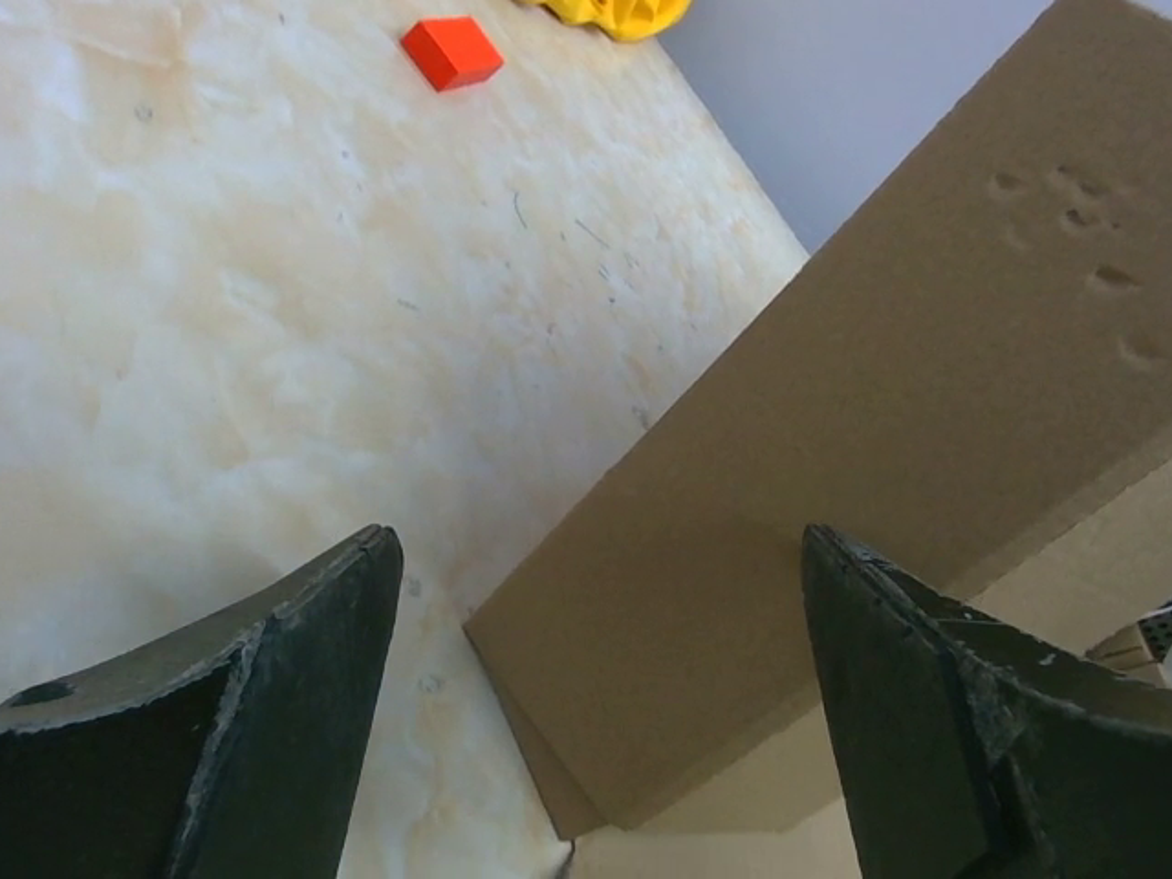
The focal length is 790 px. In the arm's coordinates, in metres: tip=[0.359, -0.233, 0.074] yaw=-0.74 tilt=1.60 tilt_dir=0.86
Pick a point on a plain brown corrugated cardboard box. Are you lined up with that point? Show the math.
Plain brown corrugated cardboard box: pixel (1039, 389)
Going straight down, the gripper lands at: (407, 659)
Error right in the picture ≈ 0.026 m
Error up in the picture ≈ 0.003 m
Picture right, in the arm's axes = (cos(yaw), sin(yaw)) = (cos(-0.74), sin(-0.74)) = (0.738, -0.674)
Picture up, in the arm's axes = (-sin(yaw), cos(yaw)) = (0.674, 0.738)
Move = error right * picture right + error up * picture up = 0.026 * (0.738, -0.674) + 0.003 * (0.674, 0.738) = (0.021, -0.015) m
Goal = tip + move = (0.359, -0.233) + (0.021, -0.015) = (0.380, -0.248) m
Length of the move = sqrt(0.021^2 + (-0.015)^2) = 0.026 m
Lined up (within 0.02 m)? 0.026 >= 0.02, so no
